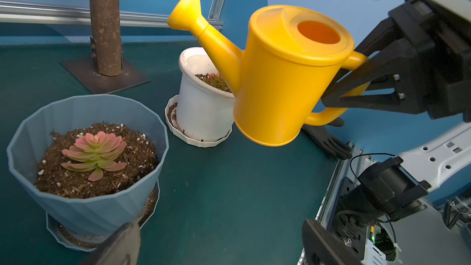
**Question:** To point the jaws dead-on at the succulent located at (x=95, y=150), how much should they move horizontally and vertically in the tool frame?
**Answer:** 14 centimeters left and 3 centimeters down

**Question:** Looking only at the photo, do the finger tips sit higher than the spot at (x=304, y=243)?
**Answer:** yes

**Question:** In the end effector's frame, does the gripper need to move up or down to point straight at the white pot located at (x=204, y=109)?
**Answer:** down

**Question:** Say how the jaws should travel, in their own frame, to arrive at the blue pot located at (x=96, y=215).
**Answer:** 12 centimeters left, 6 centimeters down and 5 centimeters forward

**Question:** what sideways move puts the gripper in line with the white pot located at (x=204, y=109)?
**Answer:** 3 centimeters left

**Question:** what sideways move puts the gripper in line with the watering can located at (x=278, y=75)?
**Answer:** 5 centimeters right

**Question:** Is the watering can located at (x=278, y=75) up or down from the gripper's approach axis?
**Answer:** up

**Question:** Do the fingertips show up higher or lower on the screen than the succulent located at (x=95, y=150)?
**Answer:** lower

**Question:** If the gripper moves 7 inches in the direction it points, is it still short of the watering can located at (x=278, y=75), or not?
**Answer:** no

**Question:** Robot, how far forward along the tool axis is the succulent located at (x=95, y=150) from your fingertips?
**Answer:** 11 centimeters

